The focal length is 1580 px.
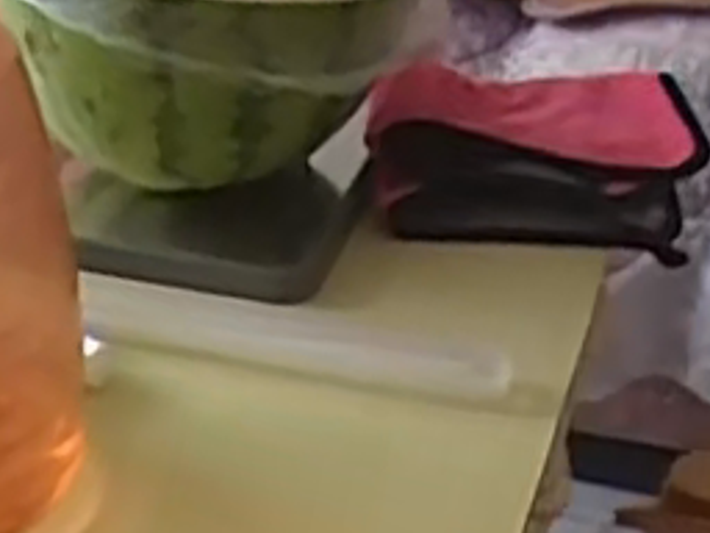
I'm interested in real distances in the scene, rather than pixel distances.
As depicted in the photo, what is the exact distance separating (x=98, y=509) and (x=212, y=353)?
0.105 m

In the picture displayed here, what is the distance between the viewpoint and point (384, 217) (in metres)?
0.724

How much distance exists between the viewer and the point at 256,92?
0.656 m

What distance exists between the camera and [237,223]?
0.740m

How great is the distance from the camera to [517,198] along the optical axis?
74.1 centimetres

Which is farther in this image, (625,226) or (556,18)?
(556,18)

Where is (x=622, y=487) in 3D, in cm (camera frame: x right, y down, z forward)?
(22.0, 18.2, 134.6)

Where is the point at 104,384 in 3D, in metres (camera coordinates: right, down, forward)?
(-0.101, 0.048, 0.633)

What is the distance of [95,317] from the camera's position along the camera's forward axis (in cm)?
65.9

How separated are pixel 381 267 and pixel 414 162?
55mm

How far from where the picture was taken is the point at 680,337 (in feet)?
3.985

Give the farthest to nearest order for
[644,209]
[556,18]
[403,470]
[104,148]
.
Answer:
[556,18], [644,209], [104,148], [403,470]

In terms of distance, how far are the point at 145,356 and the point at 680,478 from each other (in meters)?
0.332

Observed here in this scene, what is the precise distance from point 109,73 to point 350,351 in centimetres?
15.1

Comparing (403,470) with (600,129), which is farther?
(600,129)

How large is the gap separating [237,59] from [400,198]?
14.4 cm

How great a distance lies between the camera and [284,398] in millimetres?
635

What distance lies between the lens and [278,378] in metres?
0.640

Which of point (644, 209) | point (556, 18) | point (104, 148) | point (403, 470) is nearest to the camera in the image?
point (403, 470)

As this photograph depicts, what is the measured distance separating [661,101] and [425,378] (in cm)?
25.2

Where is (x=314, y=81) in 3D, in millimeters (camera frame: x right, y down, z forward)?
(-17, -77, 663)

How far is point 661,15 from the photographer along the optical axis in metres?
1.118

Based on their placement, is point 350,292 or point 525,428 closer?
point 525,428
